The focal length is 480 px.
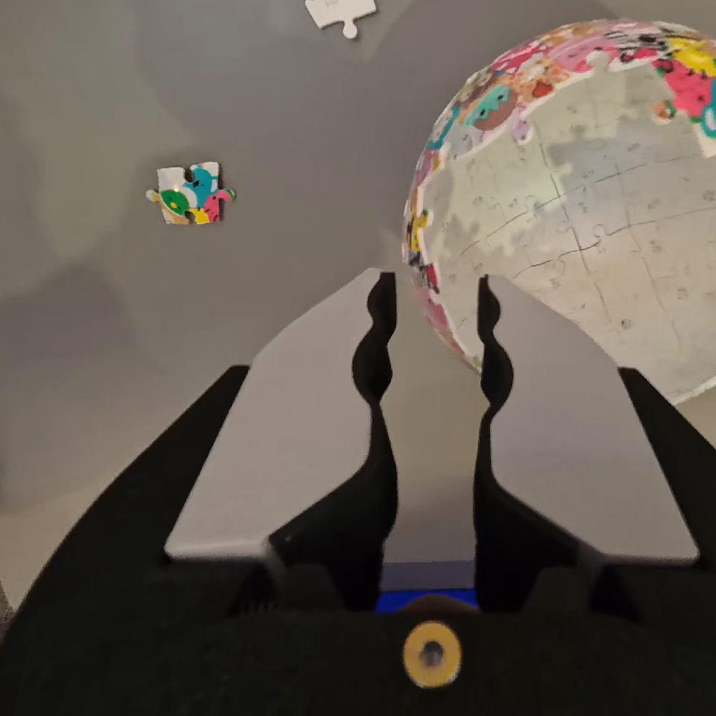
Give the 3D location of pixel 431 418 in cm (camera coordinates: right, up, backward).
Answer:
(4.7, -3.6, -29.6)

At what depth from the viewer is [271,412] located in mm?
87

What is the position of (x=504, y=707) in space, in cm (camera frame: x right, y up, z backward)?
(1.4, -3.3, -4.7)

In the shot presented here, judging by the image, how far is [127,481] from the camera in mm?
79

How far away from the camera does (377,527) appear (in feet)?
0.25

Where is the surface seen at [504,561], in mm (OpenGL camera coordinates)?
(23, -31, -75)

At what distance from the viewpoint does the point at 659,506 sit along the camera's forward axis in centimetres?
6.4

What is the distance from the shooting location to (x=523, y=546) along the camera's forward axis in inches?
2.71

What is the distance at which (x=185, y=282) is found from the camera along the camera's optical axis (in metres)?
0.27

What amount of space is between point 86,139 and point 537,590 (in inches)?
10.26

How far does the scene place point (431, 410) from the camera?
0.961 feet

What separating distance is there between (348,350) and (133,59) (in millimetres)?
194

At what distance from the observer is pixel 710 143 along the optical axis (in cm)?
9.8

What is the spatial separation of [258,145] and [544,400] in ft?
0.64

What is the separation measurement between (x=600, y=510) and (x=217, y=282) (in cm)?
23.5

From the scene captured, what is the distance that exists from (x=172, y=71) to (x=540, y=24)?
158mm

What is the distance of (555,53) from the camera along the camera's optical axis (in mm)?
113
